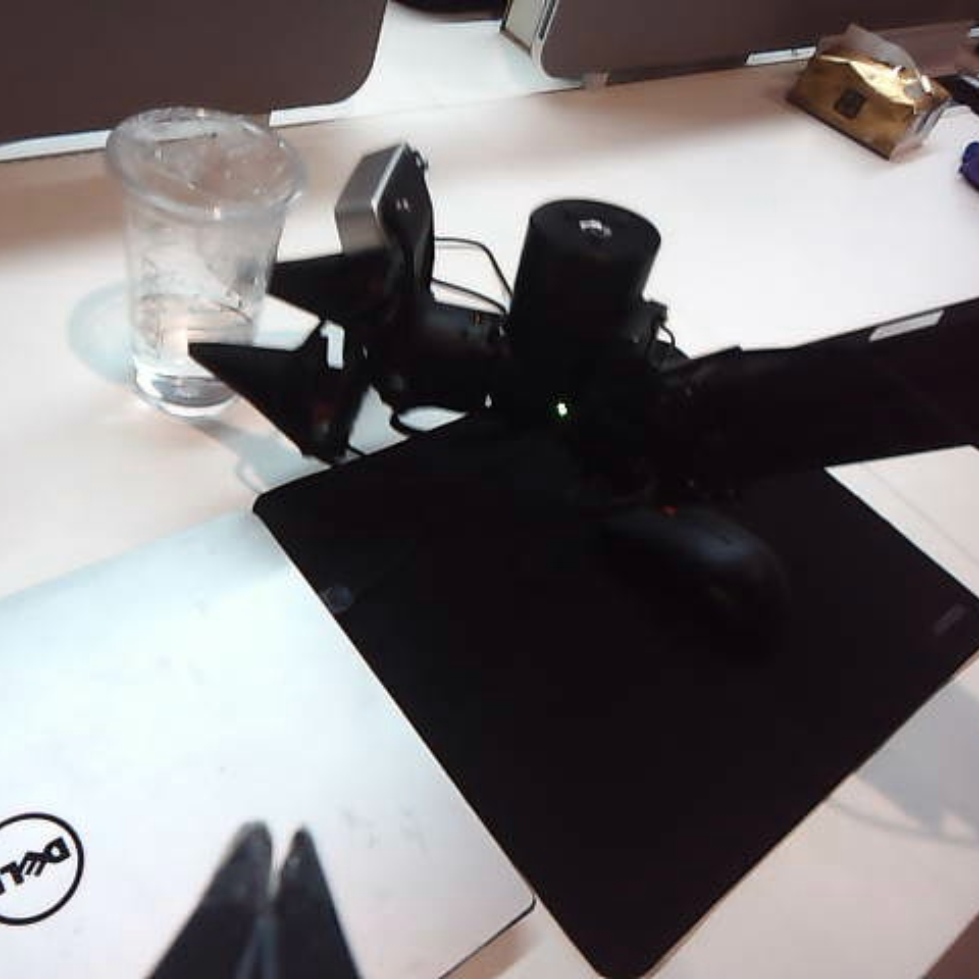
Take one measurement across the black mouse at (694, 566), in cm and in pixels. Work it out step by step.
Real size ~ 6.1 cm
Opposite edges: (673, 605), (724, 514)
Apparent size = sqrt((724 - 673)**2 + (605 - 514)**2) = 104 px
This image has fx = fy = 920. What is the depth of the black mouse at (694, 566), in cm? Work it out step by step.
Distance = focal length * real size / apparent size = 920 * 6.1 / 104 = 54.0 cm
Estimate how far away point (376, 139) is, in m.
0.80
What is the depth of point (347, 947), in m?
0.35
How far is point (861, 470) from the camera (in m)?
0.63
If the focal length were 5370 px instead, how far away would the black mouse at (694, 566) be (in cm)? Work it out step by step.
Distance = focal length * real size / apparent size = 5370 * 6.1 / 104 = 315.0 cm
